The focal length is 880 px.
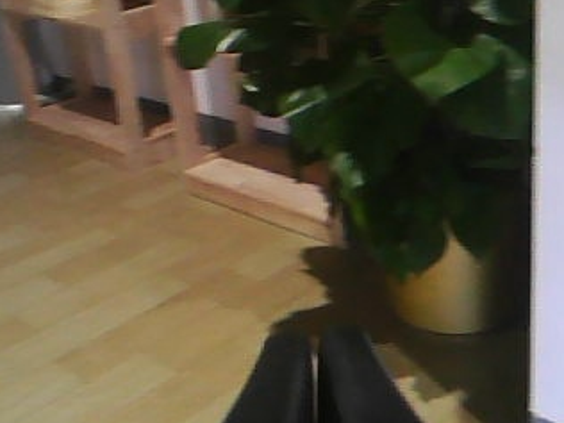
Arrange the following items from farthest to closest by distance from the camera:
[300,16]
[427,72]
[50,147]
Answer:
[50,147] > [300,16] > [427,72]

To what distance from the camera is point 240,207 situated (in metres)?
2.49

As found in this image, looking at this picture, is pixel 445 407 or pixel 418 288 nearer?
pixel 445 407

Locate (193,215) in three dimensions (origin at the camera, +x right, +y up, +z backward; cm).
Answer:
(-24.6, -1.0, -250.2)

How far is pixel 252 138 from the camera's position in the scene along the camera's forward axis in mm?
2802

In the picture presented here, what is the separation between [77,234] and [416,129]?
1244mm

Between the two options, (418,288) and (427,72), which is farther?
(418,288)

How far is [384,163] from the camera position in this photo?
4.972 feet

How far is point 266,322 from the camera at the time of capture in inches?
77.47

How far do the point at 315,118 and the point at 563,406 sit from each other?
0.61m

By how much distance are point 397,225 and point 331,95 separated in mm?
287

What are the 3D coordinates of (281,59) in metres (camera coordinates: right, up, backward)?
(-0.001, 0.291, -1.688)

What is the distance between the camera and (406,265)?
5.395 ft

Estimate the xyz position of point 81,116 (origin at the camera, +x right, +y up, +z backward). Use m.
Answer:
(-0.706, 0.335, -3.149)

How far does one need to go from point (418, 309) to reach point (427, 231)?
0.27 metres

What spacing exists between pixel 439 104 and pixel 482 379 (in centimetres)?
61.1

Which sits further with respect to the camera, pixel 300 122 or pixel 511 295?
pixel 511 295

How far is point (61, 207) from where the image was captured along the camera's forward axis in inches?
103.65

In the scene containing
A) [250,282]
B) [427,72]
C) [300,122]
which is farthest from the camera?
[250,282]

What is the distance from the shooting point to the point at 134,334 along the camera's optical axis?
1.97 meters

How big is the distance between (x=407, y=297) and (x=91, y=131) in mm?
1541

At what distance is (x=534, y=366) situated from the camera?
1404 millimetres

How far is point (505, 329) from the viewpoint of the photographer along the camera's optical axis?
183.1 centimetres
